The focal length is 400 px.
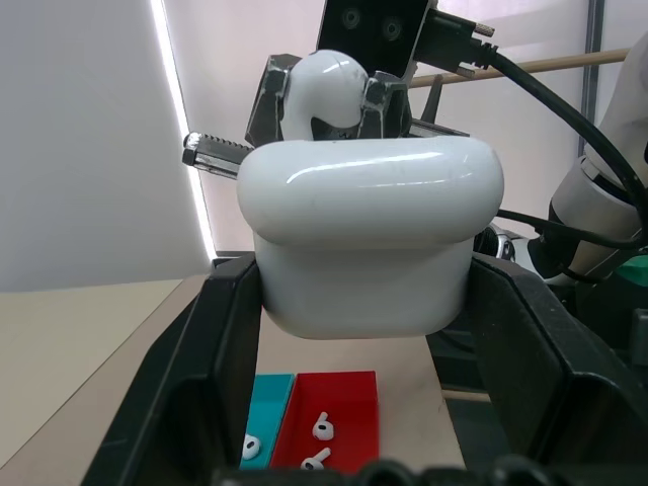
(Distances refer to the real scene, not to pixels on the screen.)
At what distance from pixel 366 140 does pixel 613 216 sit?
0.248 meters

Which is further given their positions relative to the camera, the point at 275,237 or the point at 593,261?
the point at 593,261

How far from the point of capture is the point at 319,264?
8.9 cm

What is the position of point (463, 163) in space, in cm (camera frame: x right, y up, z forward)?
(2.5, 1.5, 7.3)

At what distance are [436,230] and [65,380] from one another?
0.529 m

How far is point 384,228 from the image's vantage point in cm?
7.5

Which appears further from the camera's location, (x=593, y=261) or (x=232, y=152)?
(x=593, y=261)

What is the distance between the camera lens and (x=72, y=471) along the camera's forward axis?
0.331 meters

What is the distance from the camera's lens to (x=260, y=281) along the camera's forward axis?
3.80 inches

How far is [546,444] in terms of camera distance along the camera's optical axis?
6.5cm

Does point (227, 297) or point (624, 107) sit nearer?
point (227, 297)

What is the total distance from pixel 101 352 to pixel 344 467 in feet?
1.234

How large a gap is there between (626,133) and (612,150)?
7.7 cm

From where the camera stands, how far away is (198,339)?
66mm

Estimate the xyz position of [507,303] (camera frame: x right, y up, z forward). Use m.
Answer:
(0.035, -0.011, 0.076)

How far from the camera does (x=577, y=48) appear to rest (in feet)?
3.330

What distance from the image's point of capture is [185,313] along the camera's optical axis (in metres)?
0.072

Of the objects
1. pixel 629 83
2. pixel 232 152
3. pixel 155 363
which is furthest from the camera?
pixel 629 83

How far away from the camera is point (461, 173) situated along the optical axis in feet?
0.237

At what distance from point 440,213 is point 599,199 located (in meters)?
0.242

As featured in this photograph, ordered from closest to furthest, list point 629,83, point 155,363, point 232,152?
point 155,363 → point 232,152 → point 629,83

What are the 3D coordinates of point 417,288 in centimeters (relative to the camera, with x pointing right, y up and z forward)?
(2.1, -1.0, 9.0)
